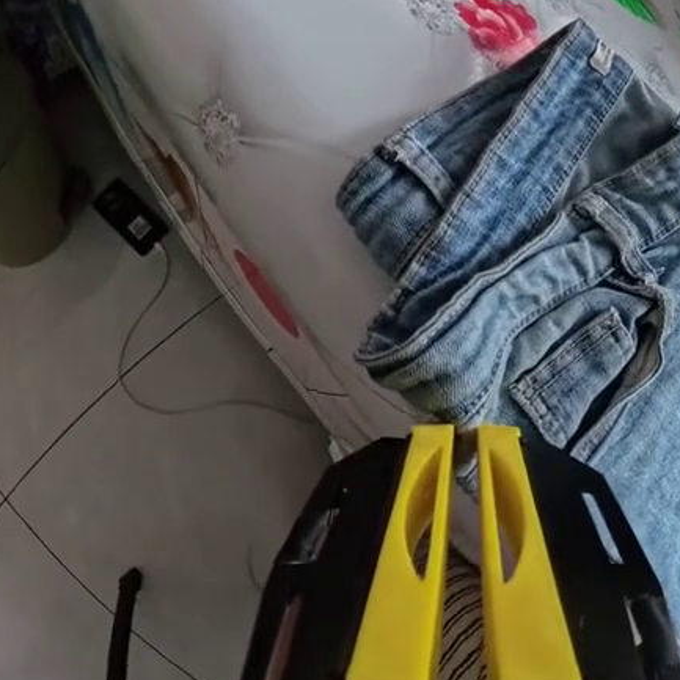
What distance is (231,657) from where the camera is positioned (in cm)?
82.2

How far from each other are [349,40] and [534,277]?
0.148 metres

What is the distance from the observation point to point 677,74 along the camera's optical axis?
29.0cm

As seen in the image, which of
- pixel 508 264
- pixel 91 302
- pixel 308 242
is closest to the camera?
pixel 508 264

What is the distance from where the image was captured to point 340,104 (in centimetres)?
19.4

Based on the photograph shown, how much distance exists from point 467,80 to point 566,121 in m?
0.060

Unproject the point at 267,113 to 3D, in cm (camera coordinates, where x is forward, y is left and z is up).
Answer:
(19.4, 3.8, 10.3)

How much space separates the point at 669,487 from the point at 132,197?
41.62 inches

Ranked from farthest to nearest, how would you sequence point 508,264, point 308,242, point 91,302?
1. point 91,302
2. point 308,242
3. point 508,264

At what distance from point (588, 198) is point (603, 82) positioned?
7.4 centimetres

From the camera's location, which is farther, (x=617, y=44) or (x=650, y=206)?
(x=617, y=44)

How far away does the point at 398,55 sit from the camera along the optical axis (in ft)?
0.662

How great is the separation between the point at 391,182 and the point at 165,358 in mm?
833

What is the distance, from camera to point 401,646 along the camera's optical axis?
0.058m

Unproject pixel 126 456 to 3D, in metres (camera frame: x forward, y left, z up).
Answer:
(0.861, 0.452, -0.214)

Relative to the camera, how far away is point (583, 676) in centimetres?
4.6

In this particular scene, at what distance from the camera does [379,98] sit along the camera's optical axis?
197 millimetres

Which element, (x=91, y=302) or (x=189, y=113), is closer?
(x=189, y=113)

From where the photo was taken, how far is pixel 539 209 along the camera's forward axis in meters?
0.176

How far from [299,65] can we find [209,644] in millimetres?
1033

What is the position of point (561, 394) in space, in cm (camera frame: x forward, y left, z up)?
(16.9, -9.3, -2.2)

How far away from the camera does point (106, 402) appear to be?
869mm
